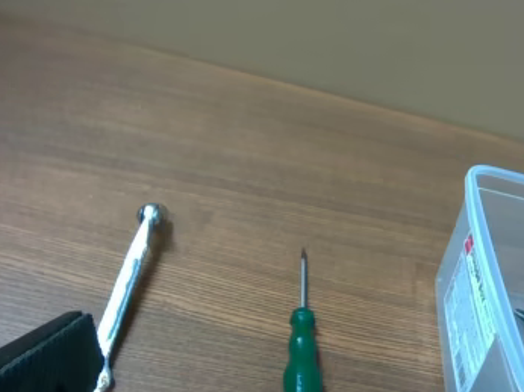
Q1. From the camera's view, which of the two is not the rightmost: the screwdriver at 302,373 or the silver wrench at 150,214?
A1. the silver wrench

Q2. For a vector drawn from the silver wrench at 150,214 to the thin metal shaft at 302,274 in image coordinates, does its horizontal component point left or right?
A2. right

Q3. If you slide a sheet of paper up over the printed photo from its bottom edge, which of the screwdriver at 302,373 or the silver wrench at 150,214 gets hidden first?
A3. the screwdriver

